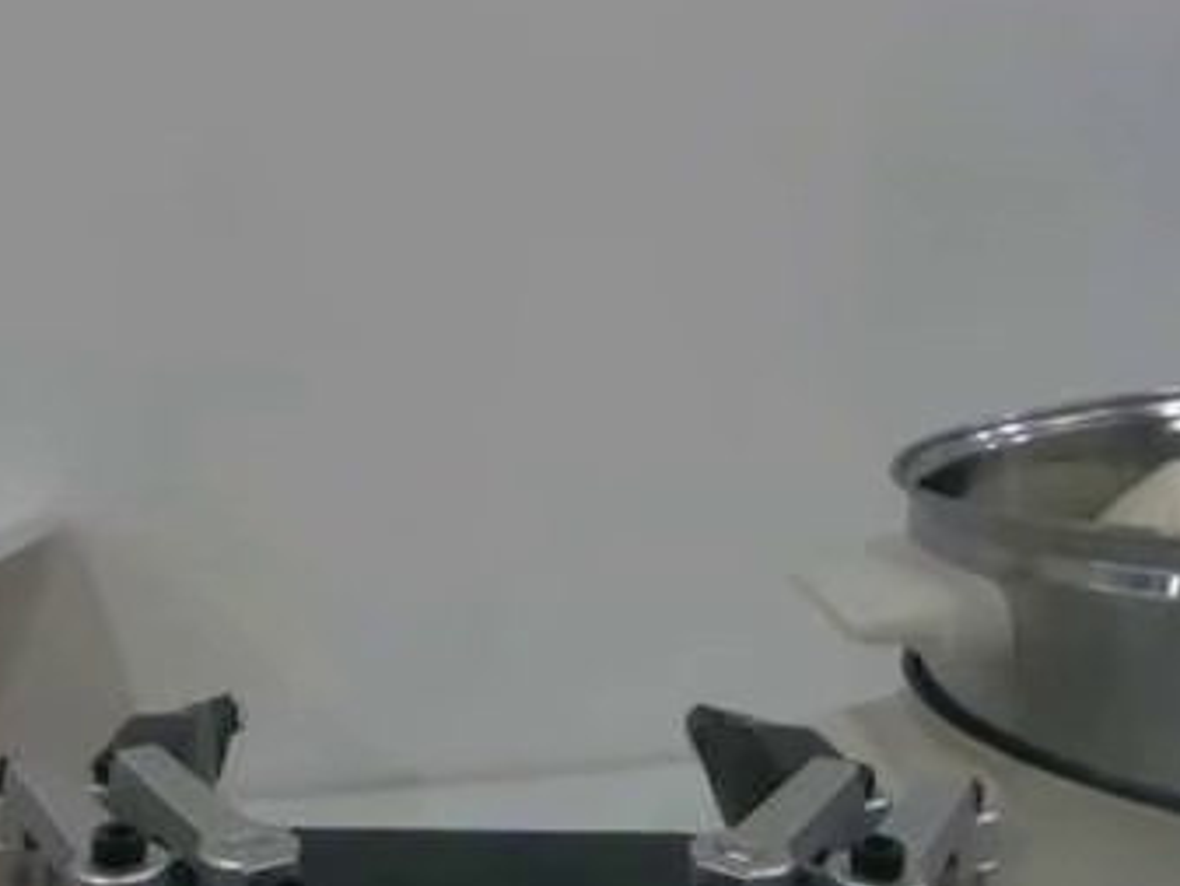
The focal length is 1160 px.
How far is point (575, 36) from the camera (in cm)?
67.1
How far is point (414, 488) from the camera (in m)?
0.713
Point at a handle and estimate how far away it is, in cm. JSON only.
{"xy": [894, 597], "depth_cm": 35.5}
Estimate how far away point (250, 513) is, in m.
0.729
